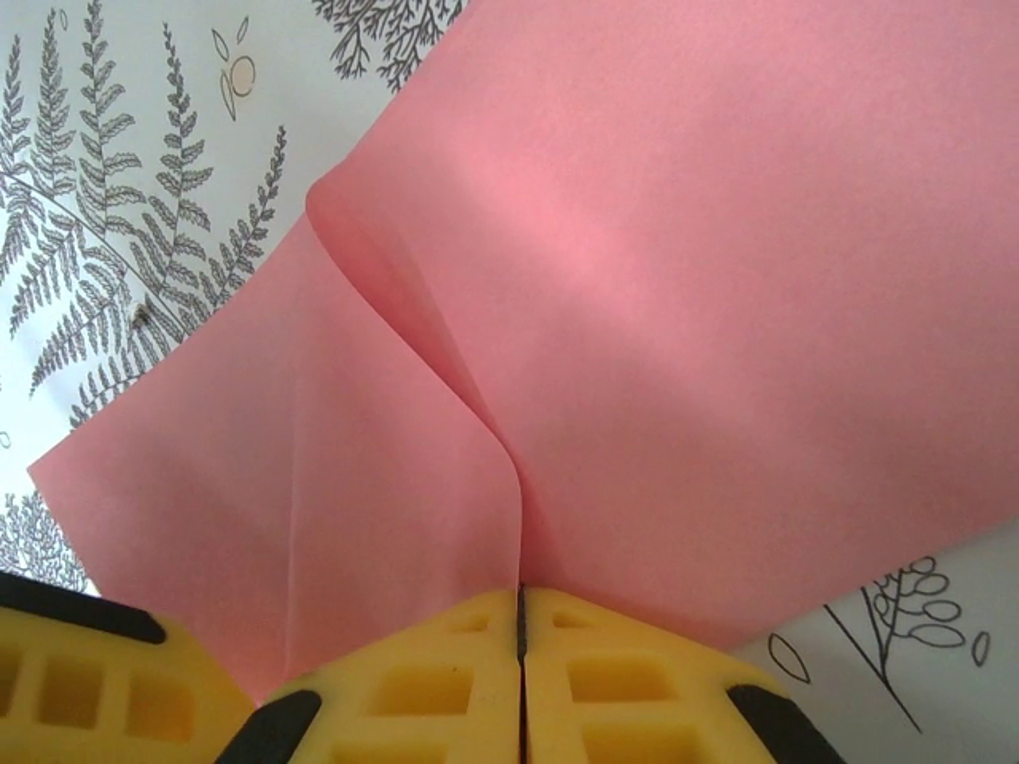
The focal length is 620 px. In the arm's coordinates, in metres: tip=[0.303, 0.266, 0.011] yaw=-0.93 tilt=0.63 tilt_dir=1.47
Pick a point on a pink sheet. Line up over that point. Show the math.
Pink sheet: at (694, 242)
Spot straight below the gripper: (526, 615)
Offset right in the image: about 0.026 m
Offset up in the image: about 0.053 m
Image right, in the arm's axes = (cos(yaw), sin(yaw)) = (cos(-0.93), sin(-0.93)) = (0.598, -0.802)
Image up, in the arm's axes = (-sin(yaw), cos(yaw)) = (0.802, 0.598)
Move = offset right * image right + offset up * image up = 0.026 * (0.598, -0.802) + 0.053 * (0.802, 0.598) = (0.058, 0.011) m
Goal = tip + move = (0.303, 0.266) + (0.058, 0.011) = (0.361, 0.277) m
Length of the move = sqrt(0.058^2 + 0.011^2) = 0.059 m
Lined up to begin with (within 0.02 m)? 0.059 >= 0.02, so no
